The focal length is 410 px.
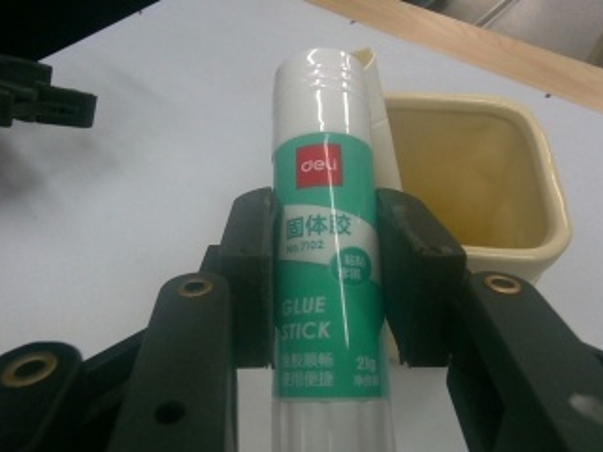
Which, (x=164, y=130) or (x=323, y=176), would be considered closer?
(x=323, y=176)

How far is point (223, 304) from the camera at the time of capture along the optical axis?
6.9cm

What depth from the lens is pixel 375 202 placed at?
0.10 metres

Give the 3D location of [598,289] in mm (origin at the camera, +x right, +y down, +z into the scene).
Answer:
(172, 37, 238)

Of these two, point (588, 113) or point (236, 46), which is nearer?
point (588, 113)

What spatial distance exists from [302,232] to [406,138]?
111 mm

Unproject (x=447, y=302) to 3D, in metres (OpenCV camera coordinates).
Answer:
(0.028, 0.015, 0.080)

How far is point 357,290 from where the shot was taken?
0.297ft

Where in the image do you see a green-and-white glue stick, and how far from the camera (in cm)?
[326,234], 9.4 cm

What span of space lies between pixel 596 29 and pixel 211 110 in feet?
6.63

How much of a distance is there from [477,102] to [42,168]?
30.5 centimetres

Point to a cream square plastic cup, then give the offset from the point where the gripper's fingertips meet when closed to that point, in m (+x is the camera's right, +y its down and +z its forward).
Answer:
(502, 179), offset (0.082, -0.027, 0.071)

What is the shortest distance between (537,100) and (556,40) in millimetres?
1705

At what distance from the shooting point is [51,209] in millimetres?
284

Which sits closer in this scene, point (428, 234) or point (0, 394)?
point (0, 394)

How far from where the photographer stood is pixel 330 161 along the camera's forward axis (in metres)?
0.10

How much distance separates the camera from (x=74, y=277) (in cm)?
25.2

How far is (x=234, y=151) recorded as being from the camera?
314mm

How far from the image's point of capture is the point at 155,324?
64mm
